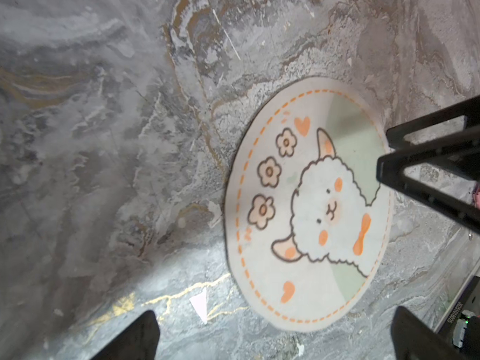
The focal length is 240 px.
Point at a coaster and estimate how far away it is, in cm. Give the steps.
Pixel: (310, 205)
Edges: (304, 79), (312, 330)
Size in the image = sqrt((312 - 304)**2 + (330 - 79)**2) = 251 px
Physical size ~ 17.6 cm
Depth = focal length * physical size / size in the image = 240 * 17.6 / 251 = 16.8 cm
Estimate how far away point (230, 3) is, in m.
0.13
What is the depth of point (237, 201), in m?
0.14
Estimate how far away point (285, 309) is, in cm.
16.7
